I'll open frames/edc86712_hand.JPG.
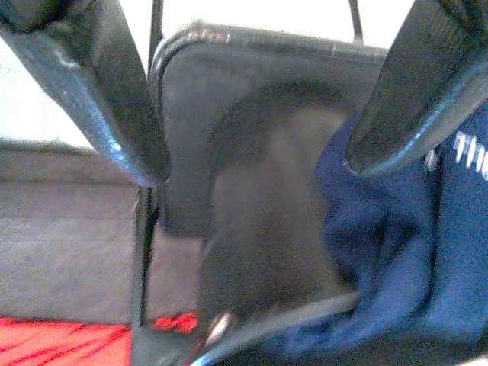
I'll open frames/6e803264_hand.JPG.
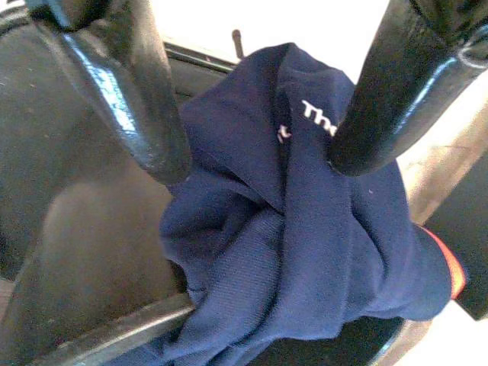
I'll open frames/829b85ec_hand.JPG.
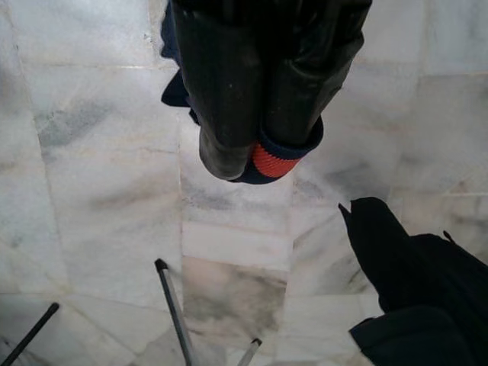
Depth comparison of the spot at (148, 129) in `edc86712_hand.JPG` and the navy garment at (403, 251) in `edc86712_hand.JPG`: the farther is the navy garment at (403, 251) in `edc86712_hand.JPG`.
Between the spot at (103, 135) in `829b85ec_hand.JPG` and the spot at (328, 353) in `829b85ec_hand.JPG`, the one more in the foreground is the spot at (103, 135) in `829b85ec_hand.JPG`.
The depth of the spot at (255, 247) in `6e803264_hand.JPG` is 4 inches.
